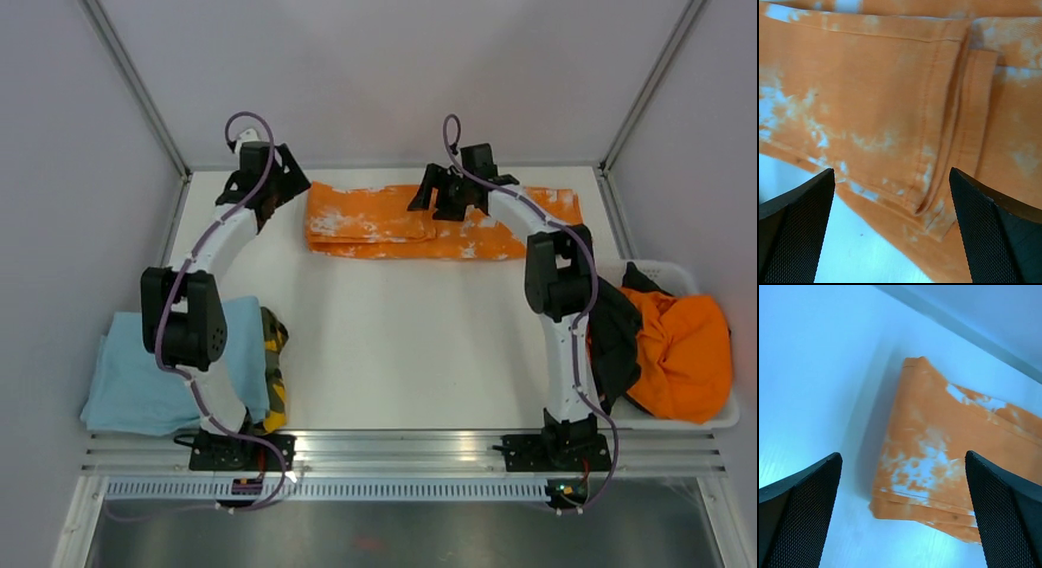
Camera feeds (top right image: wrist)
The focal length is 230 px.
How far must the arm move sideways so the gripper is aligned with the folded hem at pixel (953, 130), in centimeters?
right 4.6 cm
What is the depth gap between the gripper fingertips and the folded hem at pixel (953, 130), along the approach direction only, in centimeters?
3.6 cm
